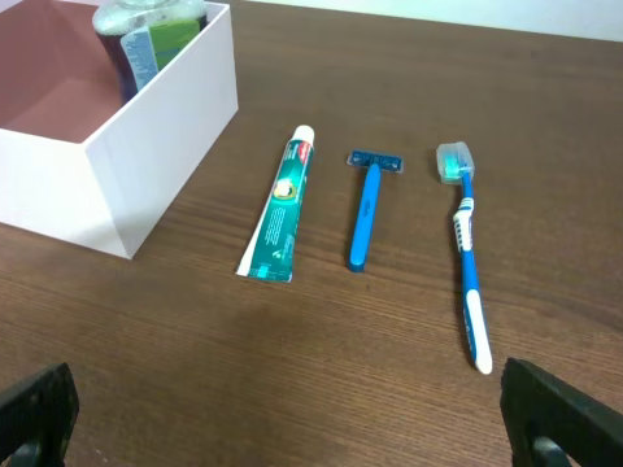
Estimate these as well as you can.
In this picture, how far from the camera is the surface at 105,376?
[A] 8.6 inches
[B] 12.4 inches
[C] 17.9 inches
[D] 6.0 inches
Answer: A
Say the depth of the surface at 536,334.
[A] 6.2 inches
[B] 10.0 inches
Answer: B
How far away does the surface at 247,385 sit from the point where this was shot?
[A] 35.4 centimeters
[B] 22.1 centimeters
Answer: B
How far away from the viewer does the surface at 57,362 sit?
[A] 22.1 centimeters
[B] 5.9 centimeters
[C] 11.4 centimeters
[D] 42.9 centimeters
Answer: A
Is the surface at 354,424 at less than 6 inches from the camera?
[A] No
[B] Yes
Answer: A
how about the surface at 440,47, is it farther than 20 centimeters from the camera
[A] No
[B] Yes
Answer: B
